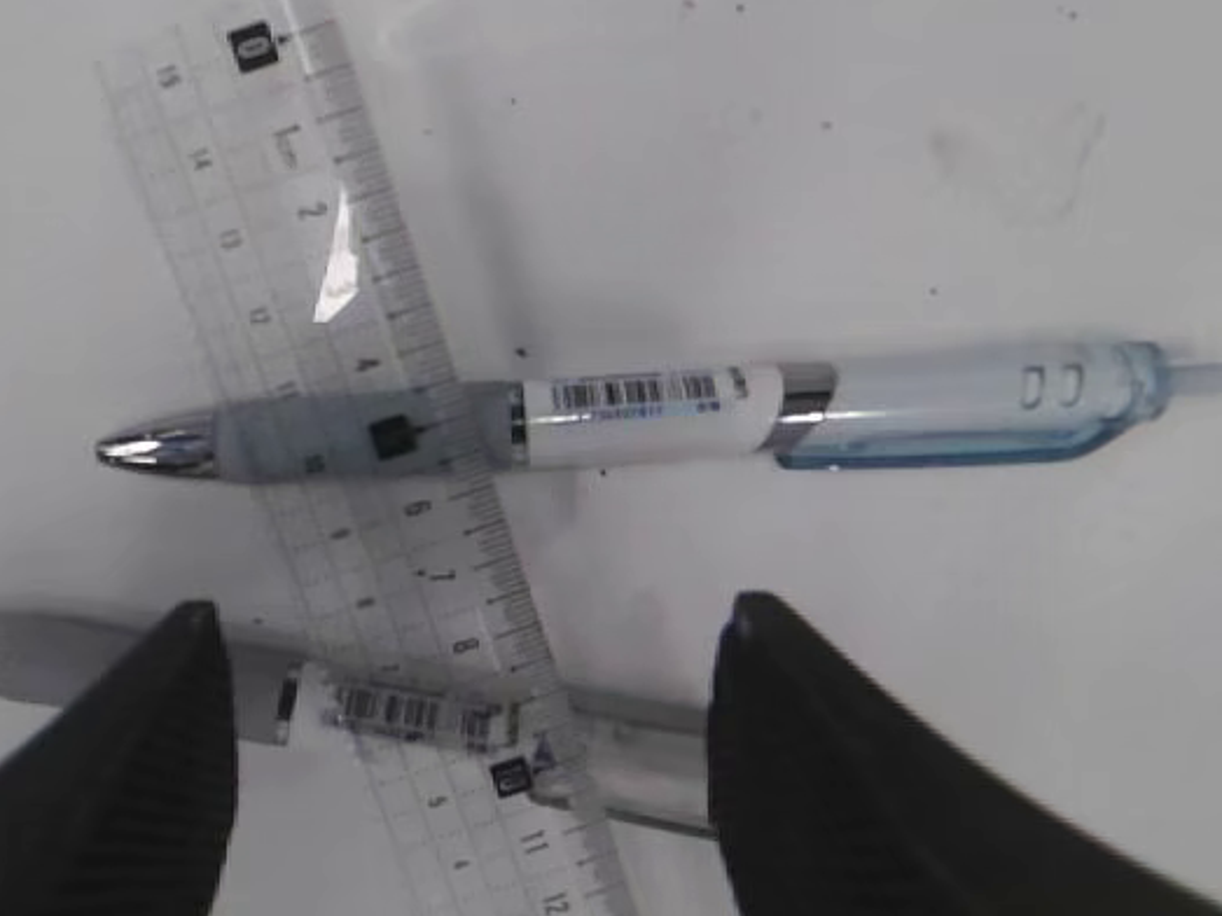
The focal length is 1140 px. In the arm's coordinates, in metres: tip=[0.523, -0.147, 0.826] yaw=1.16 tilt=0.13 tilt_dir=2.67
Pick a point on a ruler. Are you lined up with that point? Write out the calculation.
Ruler: at (244, 120)
Where the gripper would land: (462, 514)
Gap right in the image ~ -0.026 m
Gap up in the image ~ 0.051 m
Image right, in the arm's axes = (cos(yaw), sin(yaw)) = (cos(1.16), sin(1.16)) = (0.399, 0.917)
Image up, in the arm's axes = (-sin(yaw), cos(yaw)) = (-0.917, 0.399)
Move = gap right * image right + gap up * image up = -0.026 * (0.399, 0.917) + 0.051 * (-0.917, 0.399) = (-0.057, -0.003) m
Target = tip + move = (0.523, -0.147) + (-0.057, -0.003) = (0.466, -0.150) m
Length of the move = sqrt((-0.057)**2 + (-0.003)**2) = 0.057 m
Lined up (within 0.02 m)? 0.057 >= 0.02, so no
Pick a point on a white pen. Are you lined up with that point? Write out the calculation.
White pen: at (984, 405)
Where the gripper would land: (462, 514)
Gap right in the image ~ 0.069 m
Gap up in the image ~ 0.015 m
Image right, in the arm's axes = (cos(yaw), sin(yaw)) = (cos(1.16), sin(1.16)) = (0.399, 0.917)
Image up, in the arm's axes = (-sin(yaw), cos(yaw)) = (-0.917, 0.399)
Move = gap right * image right + gap up * image up = 0.069 * (0.399, 0.917) + 0.015 * (-0.917, 0.399) = (0.014, 0.069) m
Target = tip + move = (0.523, -0.147) + (0.014, 0.069) = (0.537, -0.078) m
Length of the move = sqrt(0.014**2 + 0.069**2) = 0.070 m
Lined up (within 0.02 m)? 0.070 >= 0.02, so no
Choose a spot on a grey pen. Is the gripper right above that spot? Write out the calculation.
Grey pen: at (31, 657)
Where the gripper would land: (462, 514)
Gap right in the image ~ -0.057 m
Gap up in the image ~ -0.019 m
Image right, in the arm's axes = (cos(yaw), sin(yaw)) = (cos(1.16), sin(1.16)) = (0.399, 0.917)
Image up, in the arm's axes = (-sin(yaw), cos(yaw)) = (-0.917, 0.399)
Move = gap right * image right + gap up * image up = -0.057 * (0.399, 0.917) + (-0.019) * (-0.917, 0.399) = (-0.005, -0.060) m
Target = tip + move = (0.523, -0.147) + (-0.005, -0.060) = (0.518, -0.207) m
Length of the move = sqrt((-0.005)**2 + (-0.060)**2) = 0.060 m
Lined up (within 0.02 m)? 0.060 >= 0.02, so no
